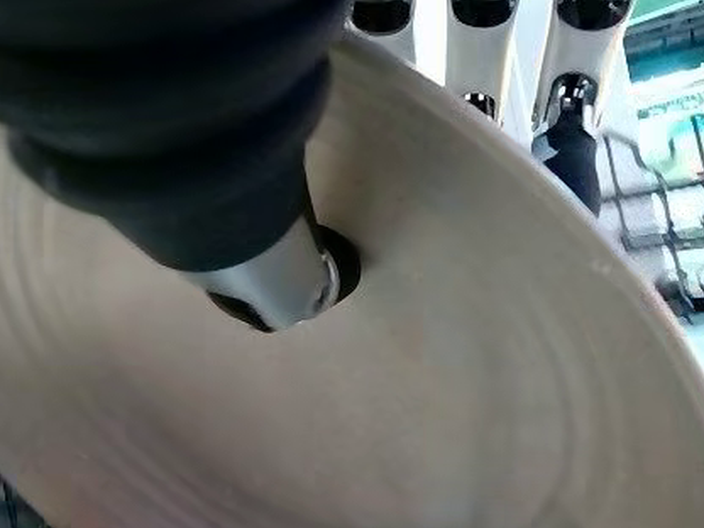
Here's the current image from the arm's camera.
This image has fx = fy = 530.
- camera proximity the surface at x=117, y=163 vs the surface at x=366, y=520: the surface at x=117, y=163
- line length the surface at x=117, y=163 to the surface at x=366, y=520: 6 inches
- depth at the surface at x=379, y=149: 4 inches
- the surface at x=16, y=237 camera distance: 6 inches
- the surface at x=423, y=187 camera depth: 4 inches
